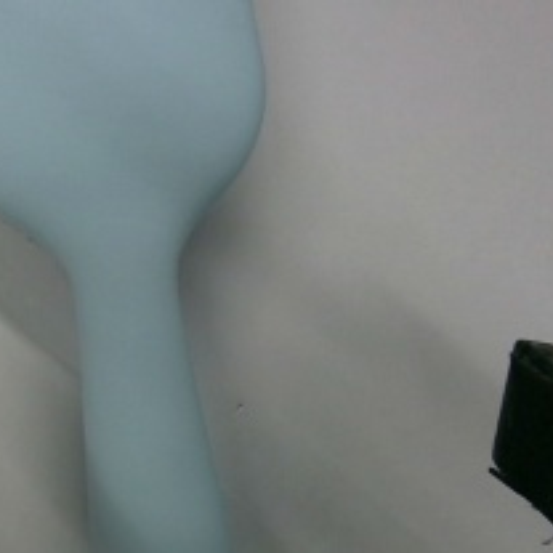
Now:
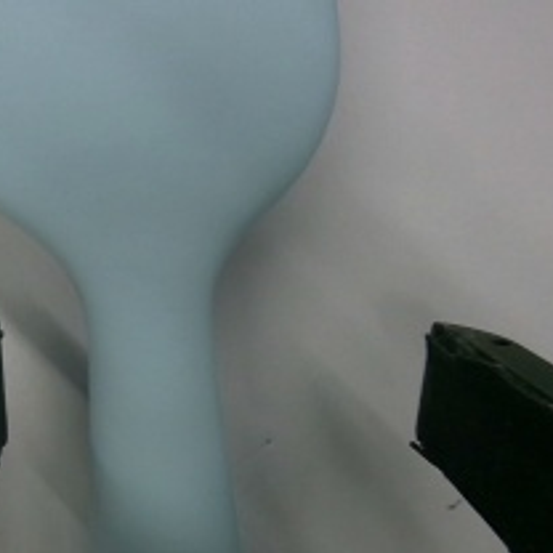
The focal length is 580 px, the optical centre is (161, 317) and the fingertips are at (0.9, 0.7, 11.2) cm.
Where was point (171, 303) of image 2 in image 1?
[142, 279]
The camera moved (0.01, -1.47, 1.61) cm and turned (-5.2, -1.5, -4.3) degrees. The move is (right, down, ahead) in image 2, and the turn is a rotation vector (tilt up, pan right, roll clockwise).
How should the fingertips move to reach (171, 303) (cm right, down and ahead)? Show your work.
In image 1: (142, 279)
Lens distortion: small
With the camera's turn undone = (142, 279) rotated by (5.2, 1.5, 4.3) degrees = (162, 225)
Shift in y = 225 - 303 = -78 px
Pixels from centre = 225 - 317 = -92 px
Depth = (focal length * move down - pixels from centre * move ahead) / shift = (580 * (-1.47) - (-92) * 1.61) / (-78) = (-852.6 - (-148.12)) / (-78) = -704.48 / (-78) = 9.0 cm
Right of the camera = (x - centre x) * depth / focal length = (171 - 161) * 9.0 / 580 = 0.2 cm
Down from the camera = (y - centre y) * depth / focal length = (303 - 317) * 9.0 / 580 = -0.2 cm
From the fingertips = (right, down, depth) - fingertips = (0.2, -0.2, 9.0) - (0.9, 0.7, 11.2) = (-0.7, -0.9, -2.2) cm
Between the fingers? maybe
